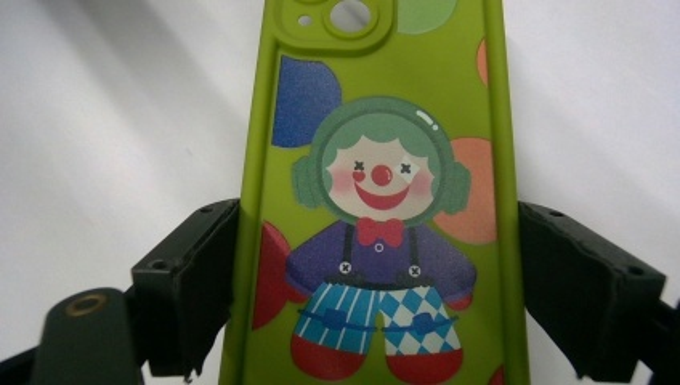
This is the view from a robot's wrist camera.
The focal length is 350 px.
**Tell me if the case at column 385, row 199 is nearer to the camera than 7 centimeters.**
No

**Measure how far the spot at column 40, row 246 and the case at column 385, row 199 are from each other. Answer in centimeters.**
About 12.9 centimeters

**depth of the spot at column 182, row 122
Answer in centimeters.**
About 13.6 centimeters

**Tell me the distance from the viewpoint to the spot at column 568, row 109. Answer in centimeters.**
About 13.2 centimeters

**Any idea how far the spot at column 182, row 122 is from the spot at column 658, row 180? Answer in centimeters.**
About 17.8 centimeters

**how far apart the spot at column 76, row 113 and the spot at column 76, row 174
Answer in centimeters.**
About 2.6 centimeters

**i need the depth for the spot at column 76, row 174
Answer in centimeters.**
About 13.3 centimeters

